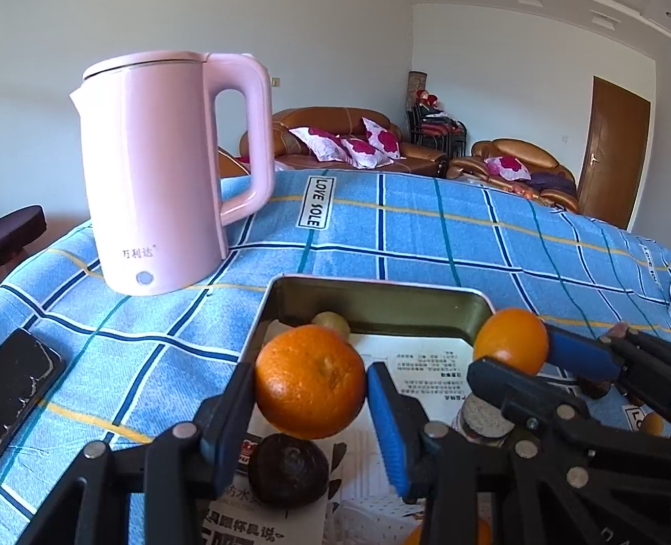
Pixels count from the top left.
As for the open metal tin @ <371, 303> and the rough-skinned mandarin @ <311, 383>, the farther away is the open metal tin.
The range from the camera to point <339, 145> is 2.27 m.
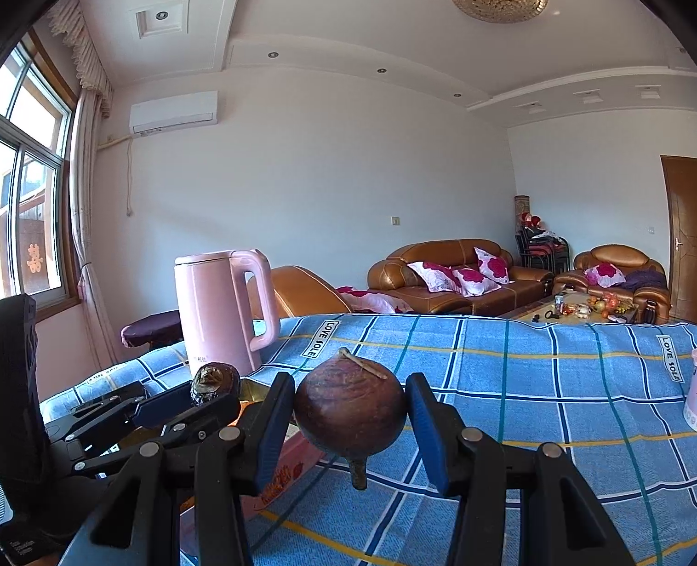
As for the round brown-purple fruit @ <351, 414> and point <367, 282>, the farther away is point <367, 282>.
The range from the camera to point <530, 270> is 2.90 m.
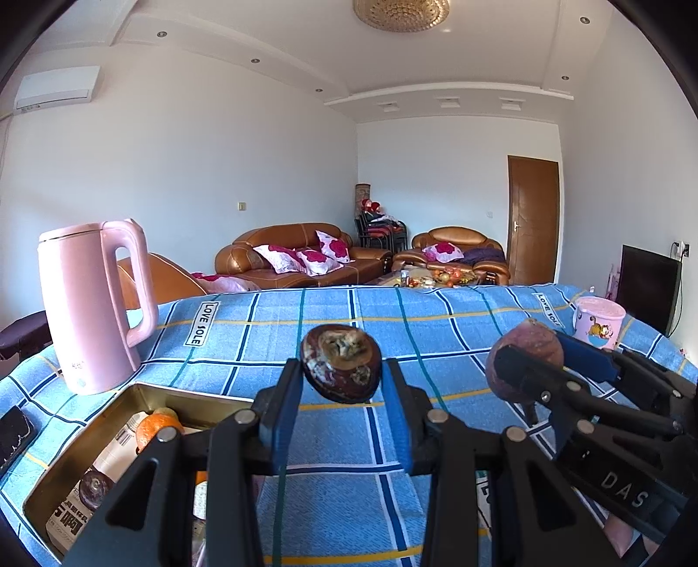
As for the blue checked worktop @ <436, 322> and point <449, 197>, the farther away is point <449, 197>.
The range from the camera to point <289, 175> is 3.07 m.
